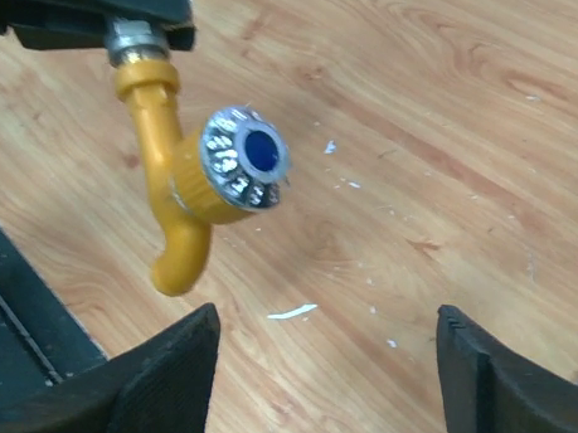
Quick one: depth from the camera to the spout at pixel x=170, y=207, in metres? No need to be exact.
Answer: 0.22
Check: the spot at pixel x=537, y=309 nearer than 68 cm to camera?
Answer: yes
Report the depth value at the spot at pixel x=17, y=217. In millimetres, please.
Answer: 486
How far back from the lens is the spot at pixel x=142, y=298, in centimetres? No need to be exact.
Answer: 41
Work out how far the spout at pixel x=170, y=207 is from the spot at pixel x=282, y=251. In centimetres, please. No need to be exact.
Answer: 18
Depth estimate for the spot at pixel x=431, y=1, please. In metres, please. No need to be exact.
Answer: 0.48
